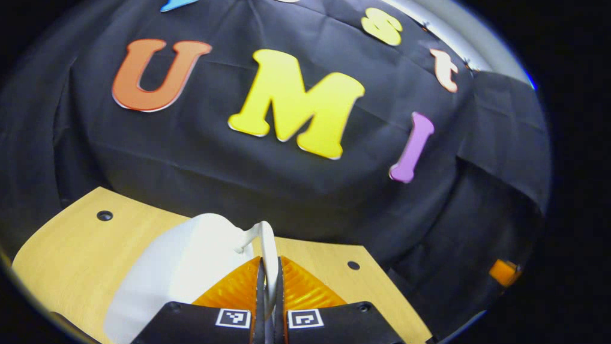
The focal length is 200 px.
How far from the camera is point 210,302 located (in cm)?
6.0

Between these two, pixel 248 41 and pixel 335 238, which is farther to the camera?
pixel 335 238

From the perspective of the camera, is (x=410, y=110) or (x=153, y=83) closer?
(x=153, y=83)

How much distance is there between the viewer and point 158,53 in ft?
1.002

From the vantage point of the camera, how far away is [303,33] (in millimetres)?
410

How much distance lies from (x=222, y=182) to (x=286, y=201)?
0.616 feet

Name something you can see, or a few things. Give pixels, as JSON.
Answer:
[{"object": "thin white loop handle", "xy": [265, 247]}]

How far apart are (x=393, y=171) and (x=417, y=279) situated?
0.594 m

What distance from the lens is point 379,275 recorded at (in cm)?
56.4

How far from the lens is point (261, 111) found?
1.450ft

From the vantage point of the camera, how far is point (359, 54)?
1.537 feet

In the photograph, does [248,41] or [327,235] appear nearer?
[248,41]

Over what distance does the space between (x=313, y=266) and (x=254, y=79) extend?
0.604 metres

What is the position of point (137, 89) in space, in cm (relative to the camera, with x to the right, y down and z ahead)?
(-42.9, -26.2, 31.6)

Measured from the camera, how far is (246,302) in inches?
2.57

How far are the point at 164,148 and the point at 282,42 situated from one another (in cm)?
45.2

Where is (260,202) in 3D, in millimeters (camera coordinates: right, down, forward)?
(-123, 97, 515)

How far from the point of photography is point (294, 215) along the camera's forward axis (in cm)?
56.0
